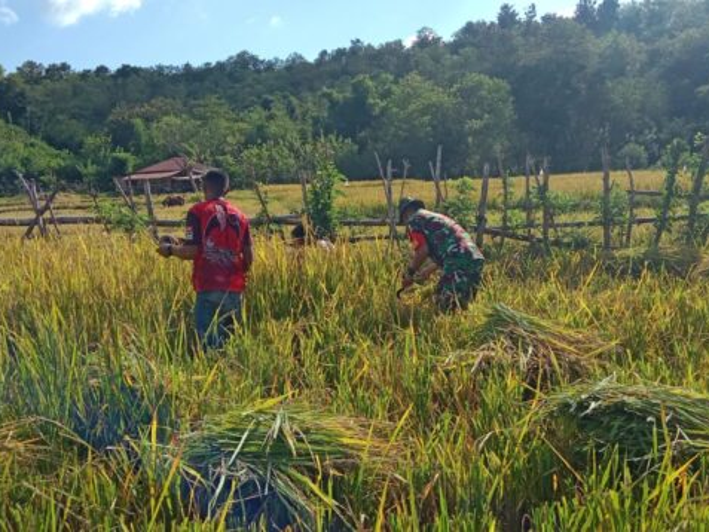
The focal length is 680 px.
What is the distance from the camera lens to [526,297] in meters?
4.59

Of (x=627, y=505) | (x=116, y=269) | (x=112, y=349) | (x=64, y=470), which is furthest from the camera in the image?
(x=116, y=269)

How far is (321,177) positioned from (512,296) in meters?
4.86

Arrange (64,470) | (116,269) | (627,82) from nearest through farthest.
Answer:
(64,470) → (116,269) → (627,82)

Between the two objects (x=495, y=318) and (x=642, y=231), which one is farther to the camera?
(x=642, y=231)

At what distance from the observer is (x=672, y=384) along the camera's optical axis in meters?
3.00

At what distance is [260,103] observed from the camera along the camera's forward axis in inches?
2746

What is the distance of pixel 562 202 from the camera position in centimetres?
885

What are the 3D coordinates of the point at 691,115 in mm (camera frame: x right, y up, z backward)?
(23992, 10729, -48871)

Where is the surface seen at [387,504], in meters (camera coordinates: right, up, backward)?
(0.11, -0.81, -2.31)

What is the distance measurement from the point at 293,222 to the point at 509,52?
64495mm

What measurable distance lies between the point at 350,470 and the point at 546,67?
2326 inches

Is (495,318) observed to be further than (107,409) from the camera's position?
Yes

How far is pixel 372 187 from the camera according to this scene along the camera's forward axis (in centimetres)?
3151

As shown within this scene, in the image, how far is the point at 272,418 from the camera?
2328 millimetres

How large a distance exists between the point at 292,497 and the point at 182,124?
54.8m

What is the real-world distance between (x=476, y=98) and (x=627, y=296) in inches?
1977

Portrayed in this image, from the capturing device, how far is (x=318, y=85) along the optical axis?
7897cm

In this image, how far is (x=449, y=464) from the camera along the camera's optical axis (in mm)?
2360

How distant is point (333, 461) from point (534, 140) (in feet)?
170

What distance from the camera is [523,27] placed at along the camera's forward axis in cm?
7621

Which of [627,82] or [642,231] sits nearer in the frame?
[642,231]

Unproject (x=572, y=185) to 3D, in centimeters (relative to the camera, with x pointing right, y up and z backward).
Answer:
(791, 293, -2484)
